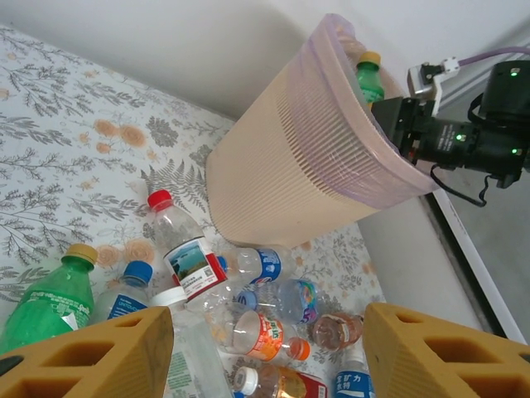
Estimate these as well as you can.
Input: Closer to the jaws, the blue bottle cap seen at (137,269) or is it the blue label seen at (271,263)?
Output: The blue bottle cap
Input: What's the depth to the green bottle seen at (55,306)?
Output: 28.4 cm
Input: Does the green bottle seen at (55,306) sit on the left-hand side of the gripper in this picture?
Output: Yes
